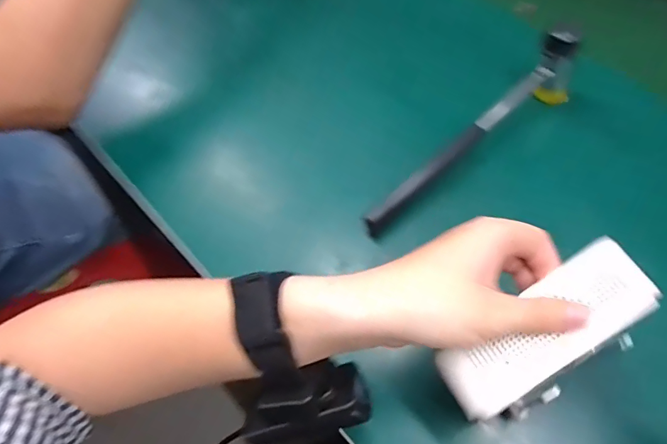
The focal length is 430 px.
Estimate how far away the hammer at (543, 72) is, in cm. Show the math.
Opposite edges: (578, 35), (377, 238)
True size parallel to the image plane ~ 25.4 cm
Size in pixels = sqrt((578 - 377)**2 + (238 - 35)**2) = 286 px
Distance = focal length * true size / size in pixels = 430 * 25.4 / 286 = 38.2 cm
